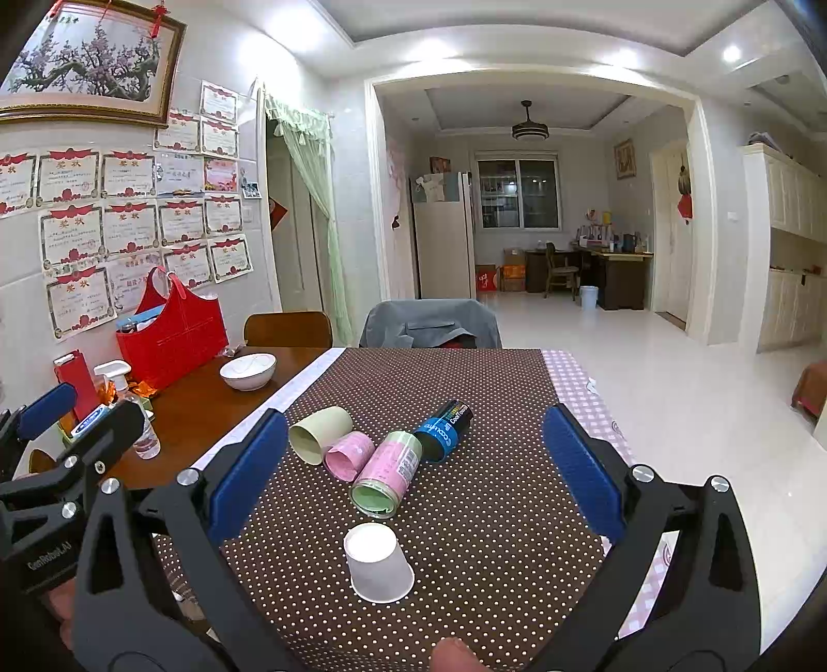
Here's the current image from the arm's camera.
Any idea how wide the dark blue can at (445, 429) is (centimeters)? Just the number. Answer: 7
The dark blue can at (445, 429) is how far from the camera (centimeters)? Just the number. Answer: 48
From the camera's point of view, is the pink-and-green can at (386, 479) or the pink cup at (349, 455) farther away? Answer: pink cup
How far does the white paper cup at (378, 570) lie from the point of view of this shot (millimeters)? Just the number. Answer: 235
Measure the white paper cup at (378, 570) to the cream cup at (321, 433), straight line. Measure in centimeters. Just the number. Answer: 28
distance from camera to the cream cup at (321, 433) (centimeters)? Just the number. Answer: 48
